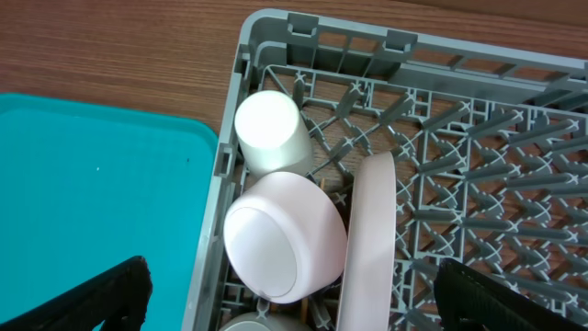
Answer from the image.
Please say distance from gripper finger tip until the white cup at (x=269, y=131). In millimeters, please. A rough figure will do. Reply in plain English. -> Roughly 177 mm.
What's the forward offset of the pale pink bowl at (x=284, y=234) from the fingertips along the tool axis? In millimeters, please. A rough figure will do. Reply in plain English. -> Roughly 123 mm ahead of the tips.
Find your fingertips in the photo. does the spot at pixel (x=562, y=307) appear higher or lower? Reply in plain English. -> The spot at pixel (x=562, y=307) is lower in the photo.
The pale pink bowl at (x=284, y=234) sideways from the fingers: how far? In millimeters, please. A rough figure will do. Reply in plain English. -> 6 mm to the left to line up with the pale pink bowl at (x=284, y=234).
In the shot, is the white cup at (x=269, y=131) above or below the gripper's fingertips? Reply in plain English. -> In the shot, the white cup at (x=269, y=131) is above the gripper's fingertips.
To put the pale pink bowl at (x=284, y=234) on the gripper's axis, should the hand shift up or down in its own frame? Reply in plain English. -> In gripper coordinates, the vertical direction toward the pale pink bowl at (x=284, y=234) is down.
